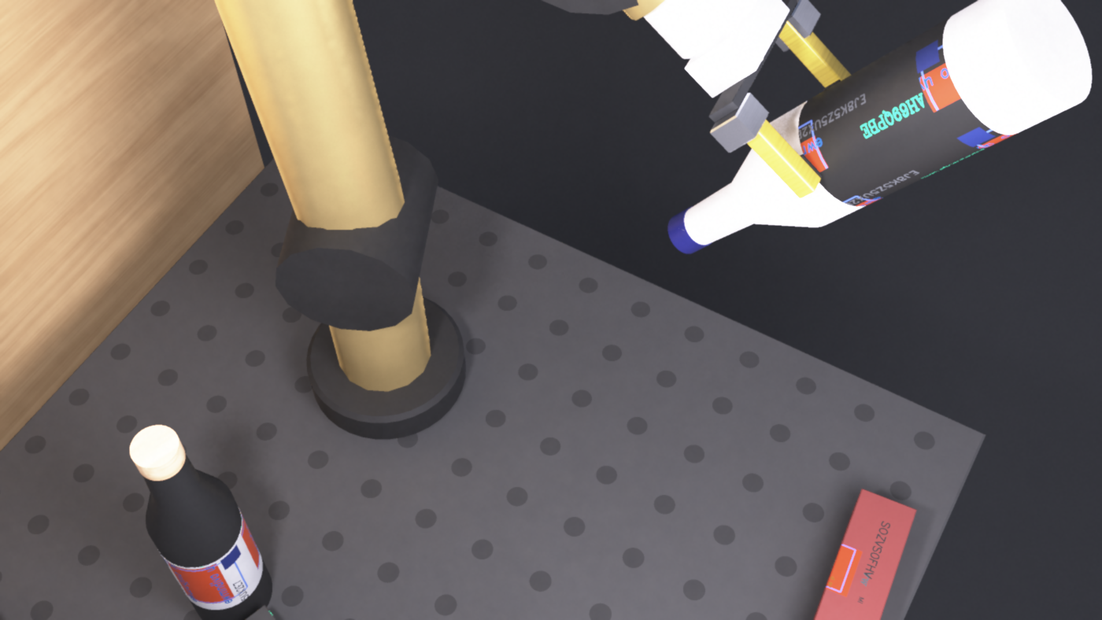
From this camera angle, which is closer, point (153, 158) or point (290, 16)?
point (290, 16)

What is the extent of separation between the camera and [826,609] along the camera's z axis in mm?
934

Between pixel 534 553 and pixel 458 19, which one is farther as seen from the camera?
pixel 458 19

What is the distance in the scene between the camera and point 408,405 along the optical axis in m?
1.038

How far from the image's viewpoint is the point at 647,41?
241.2cm

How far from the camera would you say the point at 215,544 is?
860 millimetres

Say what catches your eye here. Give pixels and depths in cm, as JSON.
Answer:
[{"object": "bottle", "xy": [908, 117], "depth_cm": 72.8}]

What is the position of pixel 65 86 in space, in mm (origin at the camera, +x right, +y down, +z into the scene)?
(-405, -186, 1073)

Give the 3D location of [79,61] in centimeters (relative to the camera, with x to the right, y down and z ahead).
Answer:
(-39.4, -20.8, 107.5)

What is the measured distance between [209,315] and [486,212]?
0.267 meters

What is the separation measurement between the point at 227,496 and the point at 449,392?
23.5 cm

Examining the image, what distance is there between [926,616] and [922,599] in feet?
0.082

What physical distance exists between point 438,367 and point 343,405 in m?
0.083

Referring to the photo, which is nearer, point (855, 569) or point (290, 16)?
point (290, 16)

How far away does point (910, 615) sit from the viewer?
69.51 inches

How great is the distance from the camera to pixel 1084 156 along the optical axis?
7.346ft

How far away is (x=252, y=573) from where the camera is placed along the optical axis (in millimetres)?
929

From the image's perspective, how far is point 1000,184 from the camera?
2205mm
